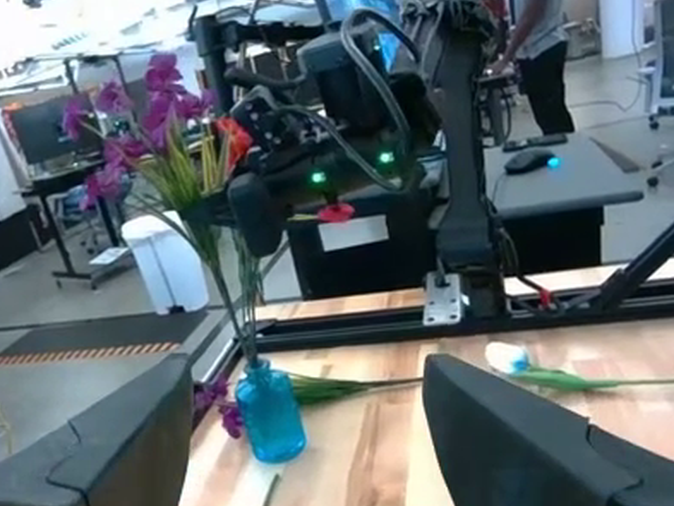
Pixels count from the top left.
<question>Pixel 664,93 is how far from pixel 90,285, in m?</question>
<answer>4.252</answer>
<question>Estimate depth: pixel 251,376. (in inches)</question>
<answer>23.1</answer>
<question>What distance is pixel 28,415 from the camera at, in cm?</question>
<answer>254.1</answer>
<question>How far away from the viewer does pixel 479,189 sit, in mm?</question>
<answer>731</answer>
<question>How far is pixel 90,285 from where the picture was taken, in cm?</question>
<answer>440.2</answer>
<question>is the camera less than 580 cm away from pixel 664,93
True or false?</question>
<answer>true</answer>
